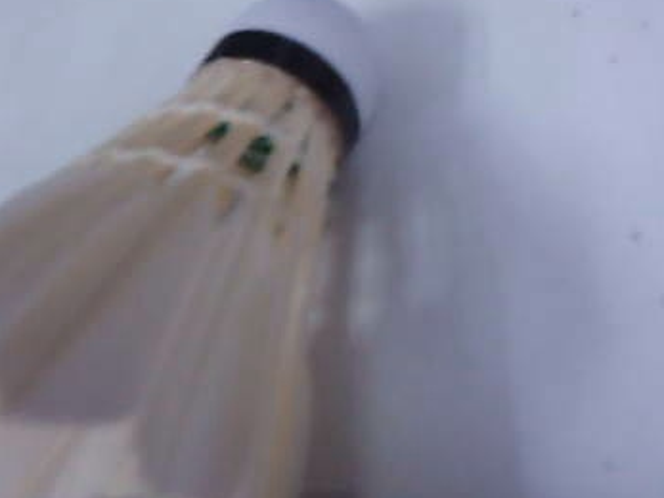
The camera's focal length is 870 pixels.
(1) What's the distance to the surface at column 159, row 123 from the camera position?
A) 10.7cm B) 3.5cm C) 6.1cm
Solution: A) 10.7cm
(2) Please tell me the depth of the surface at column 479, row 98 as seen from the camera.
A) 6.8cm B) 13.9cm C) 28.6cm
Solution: B) 13.9cm
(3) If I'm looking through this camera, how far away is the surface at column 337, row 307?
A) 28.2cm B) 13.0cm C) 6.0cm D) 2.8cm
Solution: B) 13.0cm
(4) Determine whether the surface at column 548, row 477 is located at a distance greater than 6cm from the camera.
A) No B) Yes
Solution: B) Yes
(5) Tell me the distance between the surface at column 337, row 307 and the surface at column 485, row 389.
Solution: 2.5cm
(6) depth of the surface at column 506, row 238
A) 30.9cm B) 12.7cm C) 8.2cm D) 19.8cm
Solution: B) 12.7cm
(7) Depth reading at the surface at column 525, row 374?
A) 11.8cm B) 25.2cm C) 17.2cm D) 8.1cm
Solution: A) 11.8cm
